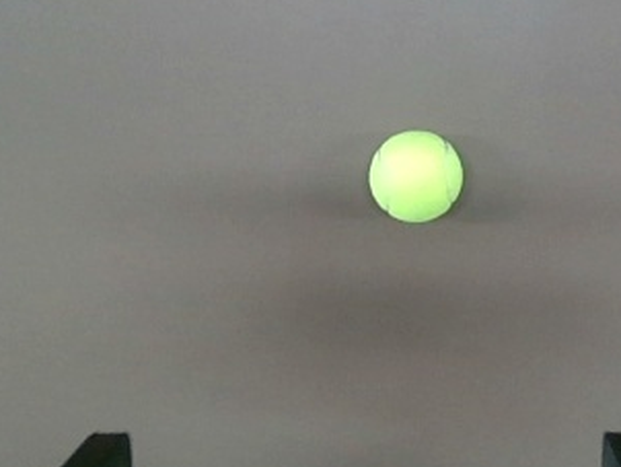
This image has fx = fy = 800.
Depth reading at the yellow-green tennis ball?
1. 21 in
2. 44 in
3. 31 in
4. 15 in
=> 1
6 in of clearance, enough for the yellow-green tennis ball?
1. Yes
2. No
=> 1
